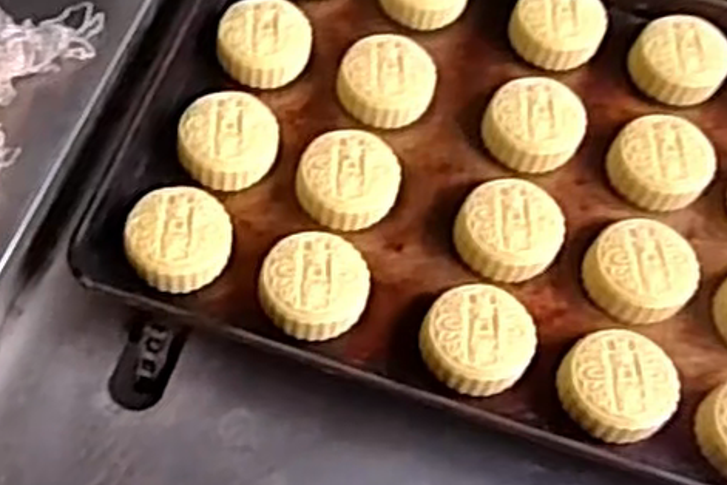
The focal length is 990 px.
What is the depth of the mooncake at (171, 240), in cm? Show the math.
Edges: (122, 240), (233, 240)
Real span ≈ 7.1 cm
Span in the image = 233 − 122 = 111 px
Distance from the camera = focal length × real span ÷ span in the image = 990 × 7.1 ÷ 111 = 63.3 cm
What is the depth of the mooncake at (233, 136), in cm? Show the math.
Edges: (176, 141), (279, 141)
Real span ≈ 7.0 cm
Span in the image = 279 − 176 = 103 px
Distance from the camera = focal length × real span ÷ span in the image = 990 × 7.0 ÷ 103 = 67.3 cm
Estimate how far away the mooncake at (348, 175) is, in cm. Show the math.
Edges: (294, 181), (402, 181)
Real span ≈ 7.3 cm
Span in the image = 402 − 294 = 108 px
Distance from the camera = focal length × real span ÷ span in the image = 990 × 7.3 ÷ 108 = 66.9 cm
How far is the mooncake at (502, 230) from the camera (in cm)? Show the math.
Edges: (452, 230), (565, 230)
Real span ≈ 7.5 cm
Span in the image = 565 − 452 = 113 px
Distance from the camera = focal length × real span ÷ span in the image = 990 × 7.5 ÷ 113 = 65.7 cm
